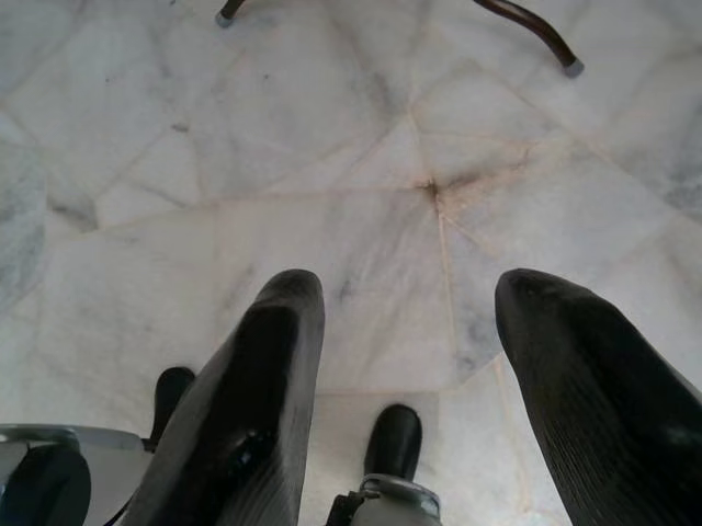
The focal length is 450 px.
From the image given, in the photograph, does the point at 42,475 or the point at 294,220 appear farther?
the point at 294,220

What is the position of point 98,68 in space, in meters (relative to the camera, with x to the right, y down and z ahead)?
(-0.508, -0.385, 0.883)

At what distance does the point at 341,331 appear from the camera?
683mm

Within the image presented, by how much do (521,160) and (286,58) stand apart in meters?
0.467

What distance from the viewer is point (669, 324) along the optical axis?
0.636m

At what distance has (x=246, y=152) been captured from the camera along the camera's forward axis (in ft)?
2.568

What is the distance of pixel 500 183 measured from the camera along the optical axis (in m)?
0.708

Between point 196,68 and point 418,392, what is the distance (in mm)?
722

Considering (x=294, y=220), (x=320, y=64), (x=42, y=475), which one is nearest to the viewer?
(x=42, y=475)

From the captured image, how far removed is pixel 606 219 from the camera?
0.678 metres

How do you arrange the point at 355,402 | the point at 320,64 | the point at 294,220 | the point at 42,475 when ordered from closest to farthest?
1. the point at 42,475
2. the point at 355,402
3. the point at 294,220
4. the point at 320,64

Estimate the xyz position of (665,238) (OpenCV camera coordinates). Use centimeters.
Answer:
(47.3, -3.3, 66.3)

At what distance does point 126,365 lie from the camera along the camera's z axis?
71.5cm

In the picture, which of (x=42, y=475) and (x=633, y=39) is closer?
(x=42, y=475)

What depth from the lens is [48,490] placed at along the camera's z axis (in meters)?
0.291

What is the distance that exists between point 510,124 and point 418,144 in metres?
0.154

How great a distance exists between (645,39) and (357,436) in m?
0.829

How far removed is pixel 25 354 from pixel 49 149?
39.2 centimetres

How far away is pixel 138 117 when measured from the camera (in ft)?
2.768

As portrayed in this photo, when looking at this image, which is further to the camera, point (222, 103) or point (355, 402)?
point (222, 103)

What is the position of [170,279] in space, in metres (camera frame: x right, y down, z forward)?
(-0.302, 0.033, 0.738)

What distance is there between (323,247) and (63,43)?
28.17 inches

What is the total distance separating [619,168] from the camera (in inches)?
27.38
